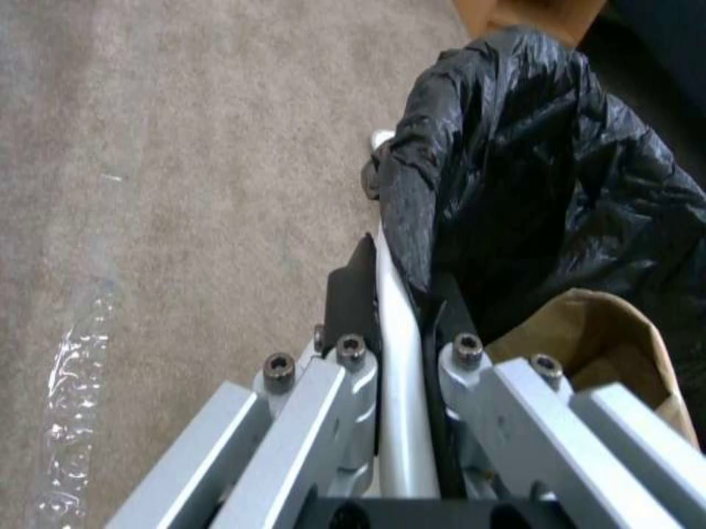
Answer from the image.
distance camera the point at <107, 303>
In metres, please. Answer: Maybe 0.440 m.
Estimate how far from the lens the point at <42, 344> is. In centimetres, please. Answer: Roughly 40.0 cm.
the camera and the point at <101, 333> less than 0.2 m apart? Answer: No
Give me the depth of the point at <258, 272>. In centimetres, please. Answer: Somewhere near 52.6 cm.
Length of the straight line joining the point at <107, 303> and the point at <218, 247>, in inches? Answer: Around 5.7 in.
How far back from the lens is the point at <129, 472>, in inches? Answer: Around 14.8 in.
